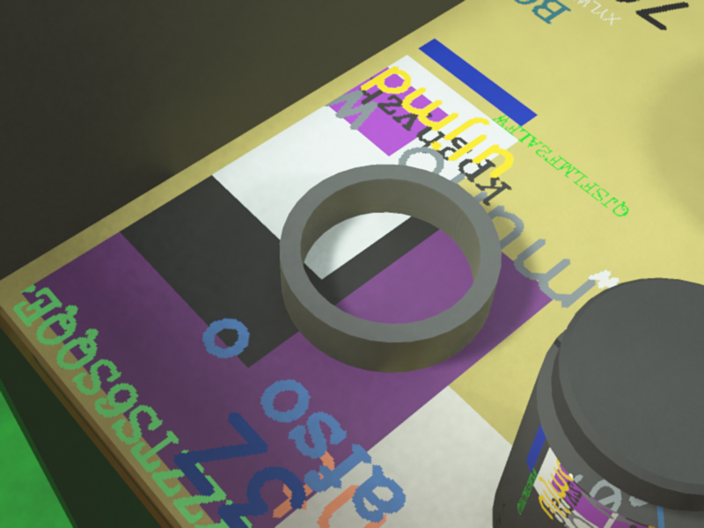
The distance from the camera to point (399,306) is 433 millimetres.
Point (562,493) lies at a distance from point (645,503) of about 26 millimetres.
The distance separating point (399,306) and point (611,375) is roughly 163 millimetres.
